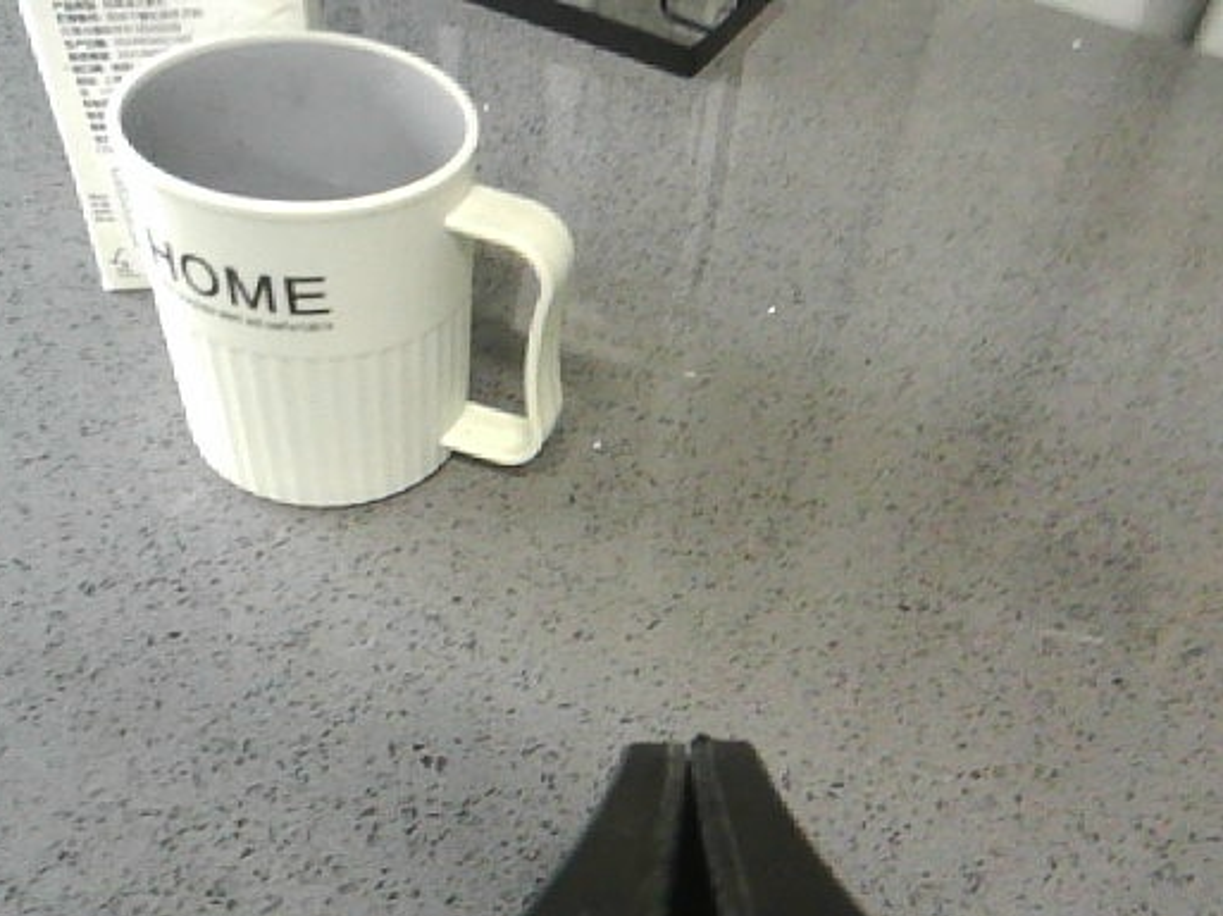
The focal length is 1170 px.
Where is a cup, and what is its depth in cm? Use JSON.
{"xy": [306, 208], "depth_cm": 25.0}
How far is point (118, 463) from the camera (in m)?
0.318
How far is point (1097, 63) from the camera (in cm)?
57.3
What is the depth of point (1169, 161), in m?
0.514
